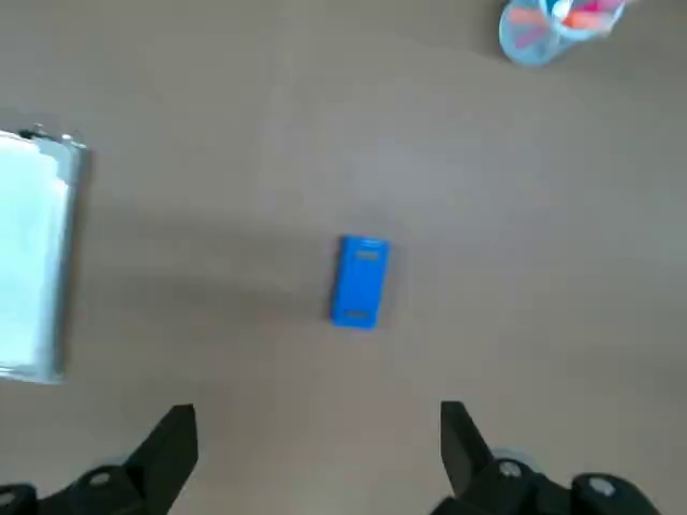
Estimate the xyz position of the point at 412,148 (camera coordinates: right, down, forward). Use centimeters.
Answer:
(8.2, -13.5, 50.5)

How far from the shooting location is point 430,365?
0.542 meters

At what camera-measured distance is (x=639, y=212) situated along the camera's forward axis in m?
0.527

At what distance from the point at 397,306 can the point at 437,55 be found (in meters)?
0.308

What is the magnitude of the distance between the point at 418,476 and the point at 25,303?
1.806ft

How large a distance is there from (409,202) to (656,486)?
0.532m

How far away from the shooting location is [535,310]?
53.8 cm

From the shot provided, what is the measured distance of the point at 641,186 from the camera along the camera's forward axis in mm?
522

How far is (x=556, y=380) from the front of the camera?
0.553 meters

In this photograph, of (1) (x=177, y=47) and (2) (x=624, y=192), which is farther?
(2) (x=624, y=192)

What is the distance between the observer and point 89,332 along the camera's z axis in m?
0.518

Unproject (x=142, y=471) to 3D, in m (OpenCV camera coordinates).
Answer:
(-0.052, 0.055, 0.106)

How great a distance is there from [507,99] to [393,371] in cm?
36.9

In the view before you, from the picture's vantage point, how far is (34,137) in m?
0.474

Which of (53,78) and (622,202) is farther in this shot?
(622,202)

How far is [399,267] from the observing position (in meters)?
0.523

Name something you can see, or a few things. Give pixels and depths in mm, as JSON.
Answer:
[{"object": "eraser", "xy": [359, 280], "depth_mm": 493}]
